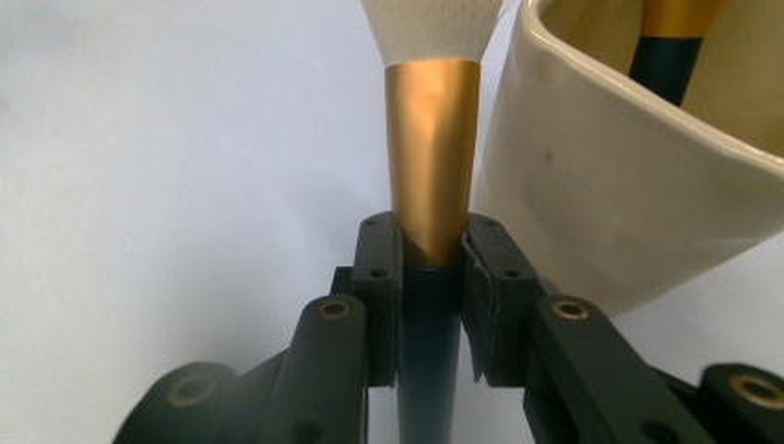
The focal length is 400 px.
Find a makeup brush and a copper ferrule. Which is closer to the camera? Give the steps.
Makeup brush: at (675, 19), depth: about 11.5 cm
Copper ferrule: at (431, 86), depth: about 7.5 cm
Depths: 7.5 < 11.5
Closer to the camera: copper ferrule
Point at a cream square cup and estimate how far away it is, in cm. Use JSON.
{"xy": [629, 184], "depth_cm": 10.1}
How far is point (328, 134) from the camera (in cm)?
22.6
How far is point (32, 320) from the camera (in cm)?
18.6
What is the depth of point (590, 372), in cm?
5.4
